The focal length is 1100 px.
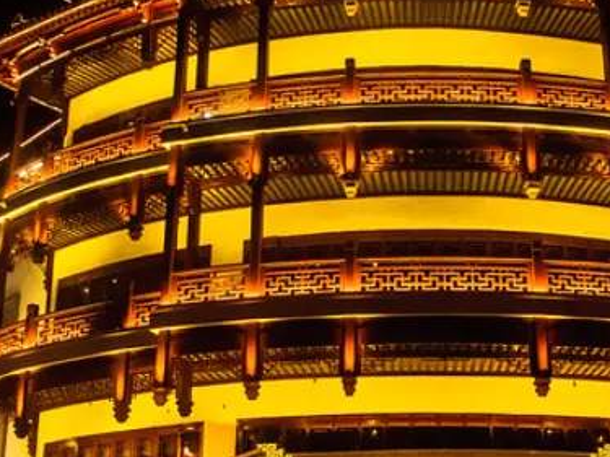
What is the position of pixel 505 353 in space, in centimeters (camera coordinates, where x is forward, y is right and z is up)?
(2459, 452, -282)

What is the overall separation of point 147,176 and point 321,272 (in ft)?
18.2

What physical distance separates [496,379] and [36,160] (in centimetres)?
1392

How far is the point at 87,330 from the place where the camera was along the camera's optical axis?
27190mm

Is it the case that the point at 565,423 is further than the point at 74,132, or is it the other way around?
the point at 74,132

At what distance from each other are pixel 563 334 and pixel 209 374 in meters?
8.44

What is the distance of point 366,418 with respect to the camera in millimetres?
25070

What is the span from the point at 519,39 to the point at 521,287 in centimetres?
794

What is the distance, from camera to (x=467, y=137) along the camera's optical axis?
82.9 ft

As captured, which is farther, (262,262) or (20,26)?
(20,26)

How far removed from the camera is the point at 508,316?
23207mm

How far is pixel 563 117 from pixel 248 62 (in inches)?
349

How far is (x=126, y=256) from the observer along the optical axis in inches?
1167

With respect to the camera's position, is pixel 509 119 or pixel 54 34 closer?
pixel 509 119

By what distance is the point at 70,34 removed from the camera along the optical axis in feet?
101

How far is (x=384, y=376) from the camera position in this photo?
25.7 m

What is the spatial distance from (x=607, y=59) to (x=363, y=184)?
21.5 feet

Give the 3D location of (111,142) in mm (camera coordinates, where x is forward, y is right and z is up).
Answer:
(28499, -4871, 2161)

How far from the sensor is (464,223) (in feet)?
88.1

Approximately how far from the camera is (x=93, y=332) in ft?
88.1

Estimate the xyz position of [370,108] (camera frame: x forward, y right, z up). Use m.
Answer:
(25.15, 1.49, 2.72)
